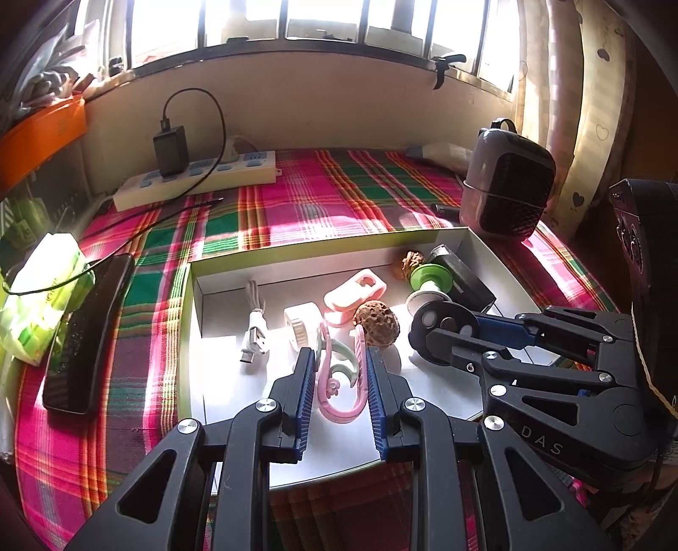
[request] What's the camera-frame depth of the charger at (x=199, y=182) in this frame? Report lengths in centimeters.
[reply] I'd say 28.7 cm.
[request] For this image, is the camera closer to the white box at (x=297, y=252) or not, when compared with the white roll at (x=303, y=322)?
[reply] no
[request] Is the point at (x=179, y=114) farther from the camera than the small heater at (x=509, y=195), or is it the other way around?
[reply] It's the point at (x=179, y=114).
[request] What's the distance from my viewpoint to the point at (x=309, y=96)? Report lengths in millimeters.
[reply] I'd say 364 mm.
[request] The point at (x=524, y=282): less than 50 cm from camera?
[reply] yes
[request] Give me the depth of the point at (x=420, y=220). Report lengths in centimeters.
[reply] Around 28.4 cm.
